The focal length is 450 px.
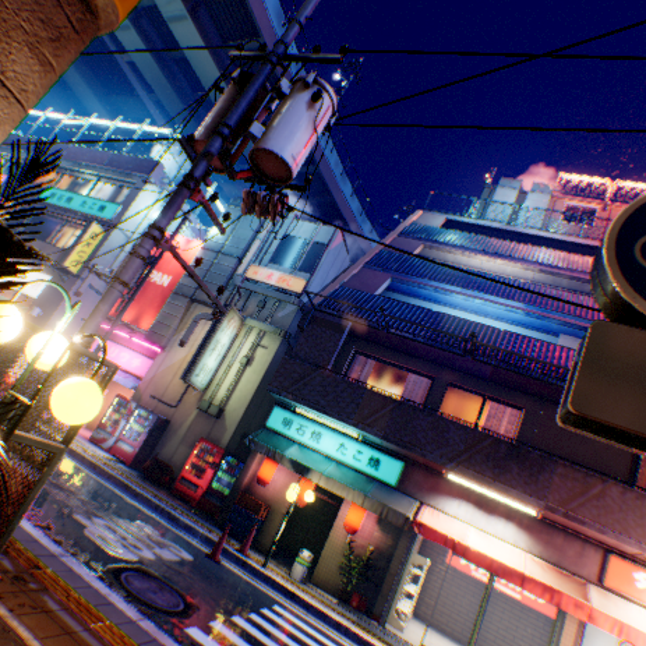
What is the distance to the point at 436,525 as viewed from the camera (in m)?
11.7

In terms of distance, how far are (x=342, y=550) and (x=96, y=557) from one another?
805 cm

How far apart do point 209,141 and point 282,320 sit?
39.1 ft

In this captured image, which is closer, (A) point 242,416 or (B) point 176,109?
(A) point 242,416

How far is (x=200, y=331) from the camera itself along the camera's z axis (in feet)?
61.7

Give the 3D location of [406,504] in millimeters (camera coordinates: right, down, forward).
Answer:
(2179, 4850, 12141)

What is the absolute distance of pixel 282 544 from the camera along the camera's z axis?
1615 cm

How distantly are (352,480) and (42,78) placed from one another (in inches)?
461

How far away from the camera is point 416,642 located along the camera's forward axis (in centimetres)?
1205

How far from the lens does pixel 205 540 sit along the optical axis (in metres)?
11.2

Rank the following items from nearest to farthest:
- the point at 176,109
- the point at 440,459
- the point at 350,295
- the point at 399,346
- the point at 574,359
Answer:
the point at 574,359, the point at 440,459, the point at 399,346, the point at 350,295, the point at 176,109

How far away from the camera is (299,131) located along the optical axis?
690cm

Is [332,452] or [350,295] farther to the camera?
[350,295]

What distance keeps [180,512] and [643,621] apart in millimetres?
11063

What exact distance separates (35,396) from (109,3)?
10.7ft

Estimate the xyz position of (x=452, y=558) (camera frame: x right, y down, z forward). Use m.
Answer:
(4.72, 8.74, 16.98)

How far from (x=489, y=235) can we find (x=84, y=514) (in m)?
20.9

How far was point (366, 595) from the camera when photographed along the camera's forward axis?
40.1ft

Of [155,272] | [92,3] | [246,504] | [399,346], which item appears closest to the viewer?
[92,3]

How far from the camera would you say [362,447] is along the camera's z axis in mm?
13299

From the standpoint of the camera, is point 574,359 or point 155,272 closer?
point 574,359

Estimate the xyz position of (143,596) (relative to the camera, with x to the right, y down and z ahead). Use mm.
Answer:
(-2536, 3829, 6034)

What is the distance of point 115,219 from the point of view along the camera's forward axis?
2061 centimetres
